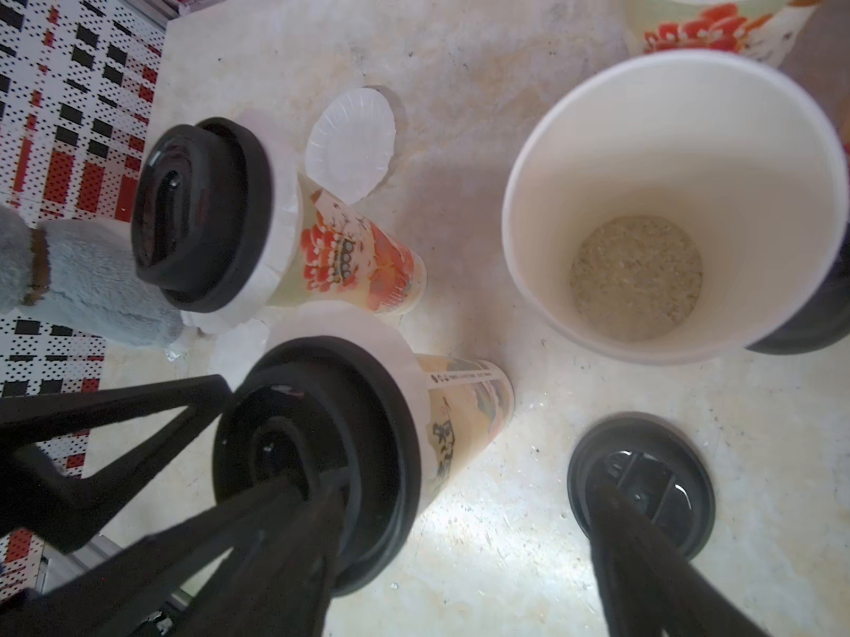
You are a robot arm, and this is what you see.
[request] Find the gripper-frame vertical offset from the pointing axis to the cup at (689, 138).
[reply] 8.3 cm up
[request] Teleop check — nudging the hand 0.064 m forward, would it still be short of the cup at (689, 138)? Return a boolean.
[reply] true
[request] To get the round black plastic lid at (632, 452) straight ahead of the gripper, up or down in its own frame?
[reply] down
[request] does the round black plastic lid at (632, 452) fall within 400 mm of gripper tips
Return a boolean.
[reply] true
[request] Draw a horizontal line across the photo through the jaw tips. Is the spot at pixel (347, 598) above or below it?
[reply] below
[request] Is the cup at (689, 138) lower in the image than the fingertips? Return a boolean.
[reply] false
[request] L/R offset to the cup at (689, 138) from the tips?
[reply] 8.1 cm right
